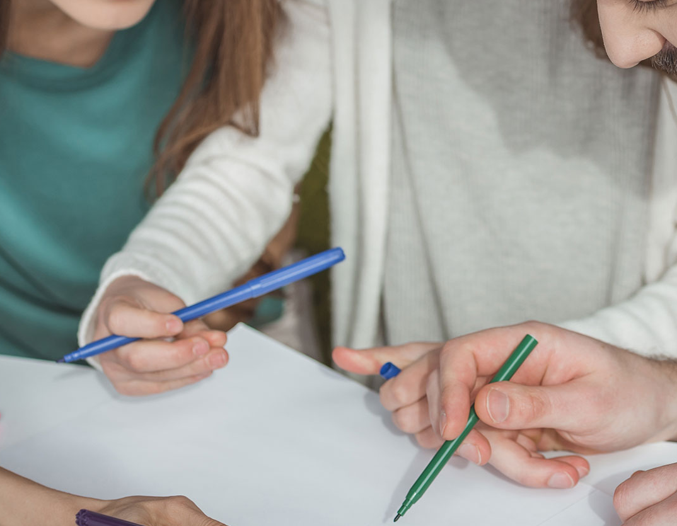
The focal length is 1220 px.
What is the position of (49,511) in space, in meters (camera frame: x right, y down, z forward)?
(-0.23, 0.20, 1.00)

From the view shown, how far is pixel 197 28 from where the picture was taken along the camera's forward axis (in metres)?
1.72

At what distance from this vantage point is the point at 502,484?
1047 millimetres

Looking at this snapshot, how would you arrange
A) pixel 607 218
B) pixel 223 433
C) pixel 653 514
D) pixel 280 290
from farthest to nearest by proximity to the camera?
pixel 280 290, pixel 607 218, pixel 223 433, pixel 653 514

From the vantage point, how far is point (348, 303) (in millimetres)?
1808

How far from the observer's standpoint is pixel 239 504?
104 cm

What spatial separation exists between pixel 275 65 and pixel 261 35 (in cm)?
8

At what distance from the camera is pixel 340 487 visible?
3.45ft

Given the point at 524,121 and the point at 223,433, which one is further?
the point at 524,121

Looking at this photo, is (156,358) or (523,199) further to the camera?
(523,199)

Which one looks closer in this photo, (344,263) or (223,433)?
(223,433)

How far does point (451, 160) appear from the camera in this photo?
1.69 metres

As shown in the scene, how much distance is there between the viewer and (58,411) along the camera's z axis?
47.5 inches

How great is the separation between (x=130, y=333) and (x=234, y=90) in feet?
1.68

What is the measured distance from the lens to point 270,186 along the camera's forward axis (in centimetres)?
166

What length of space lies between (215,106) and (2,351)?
495mm

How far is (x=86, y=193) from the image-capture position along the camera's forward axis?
1.76m

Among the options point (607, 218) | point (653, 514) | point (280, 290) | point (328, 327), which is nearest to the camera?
point (653, 514)

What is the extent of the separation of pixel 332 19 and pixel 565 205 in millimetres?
407

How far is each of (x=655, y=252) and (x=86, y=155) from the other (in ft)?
2.61

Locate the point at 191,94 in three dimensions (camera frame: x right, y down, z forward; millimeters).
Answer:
(-202, -233, 1703)

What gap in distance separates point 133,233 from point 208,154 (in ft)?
0.57

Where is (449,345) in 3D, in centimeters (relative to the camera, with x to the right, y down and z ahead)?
(10, 7, 109)
